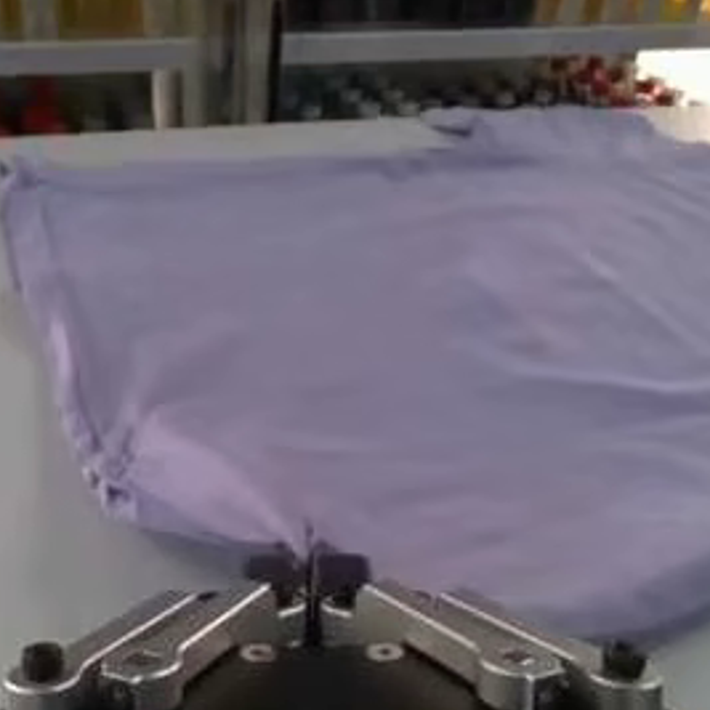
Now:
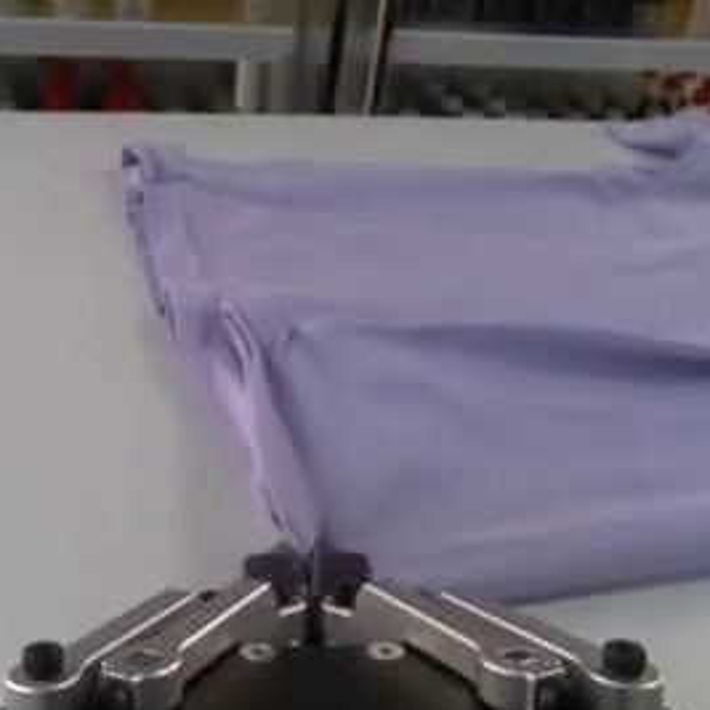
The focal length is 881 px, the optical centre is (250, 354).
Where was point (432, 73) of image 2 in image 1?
[327, 70]
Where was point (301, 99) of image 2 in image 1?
[211, 102]
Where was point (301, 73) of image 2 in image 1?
[210, 78]
